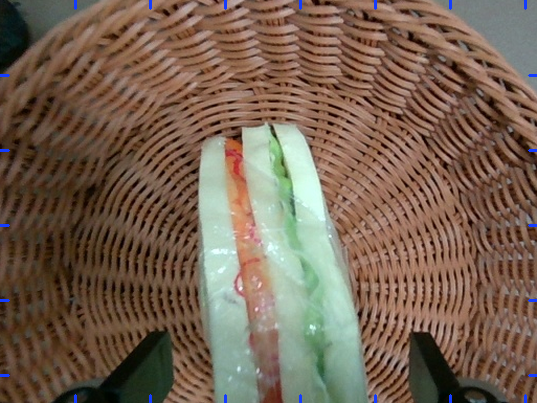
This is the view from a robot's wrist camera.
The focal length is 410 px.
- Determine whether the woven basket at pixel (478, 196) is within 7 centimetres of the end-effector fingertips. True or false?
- false
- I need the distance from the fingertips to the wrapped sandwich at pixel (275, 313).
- approx 3.8 centimetres
